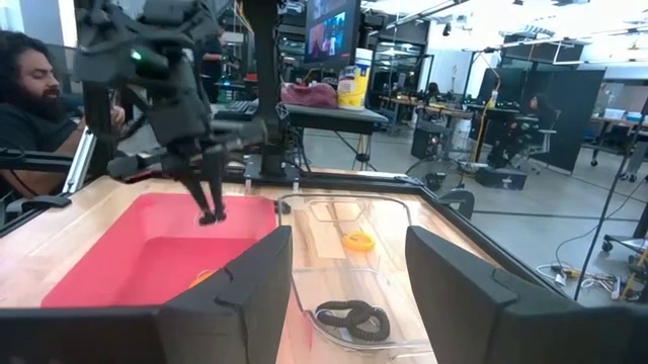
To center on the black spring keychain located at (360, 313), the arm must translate right.
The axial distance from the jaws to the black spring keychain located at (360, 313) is 20.0 cm.
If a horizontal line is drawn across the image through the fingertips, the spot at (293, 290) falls below it.
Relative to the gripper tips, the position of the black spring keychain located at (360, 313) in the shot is lower.
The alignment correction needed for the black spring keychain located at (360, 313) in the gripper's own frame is 3.4 cm right and 21.3 cm down.
